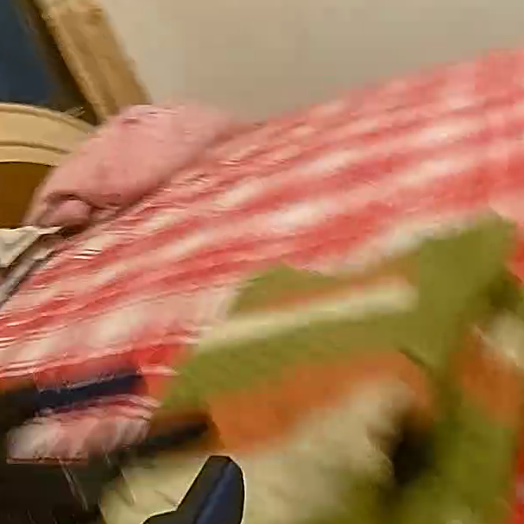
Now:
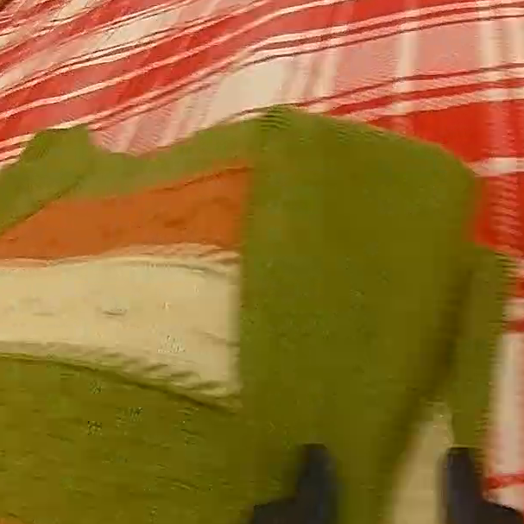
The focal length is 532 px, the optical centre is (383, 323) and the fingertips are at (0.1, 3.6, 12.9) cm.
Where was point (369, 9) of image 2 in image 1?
[466, 192]
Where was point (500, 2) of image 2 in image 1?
out of view
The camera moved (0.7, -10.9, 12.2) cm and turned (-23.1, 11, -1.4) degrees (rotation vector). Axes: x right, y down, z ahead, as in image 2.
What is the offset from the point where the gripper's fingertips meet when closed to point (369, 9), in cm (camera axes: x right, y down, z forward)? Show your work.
Match in image 1: (466, 192)
Lens distortion: too large to triangulate
Estimated depth ≈ 25.5 cm
Right of the camera ≈ -0.8 cm
Down from the camera ≈ -17.3 cm
Offset = (right, down, depth) - fingertips = (-0.8, -17.3, 25.5) - (0.1, 3.6, 12.9) = (-0.9, -20.9, 12.6) cm
Between the fingers? no
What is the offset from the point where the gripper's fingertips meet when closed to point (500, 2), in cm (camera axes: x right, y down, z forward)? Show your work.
Match in image 1: out of view, so can't triangulate
Estimated depth ≈ 23.4 cm
Right of the camera ≈ 6.1 cm
Down from the camera ≈ -16.7 cm
Offset = (right, down, depth) - fingertips = (6.1, -16.7, 23.4) - (0.1, 3.6, 12.9) = (6.0, -20.3, 10.5) cm
Between the fingers? no
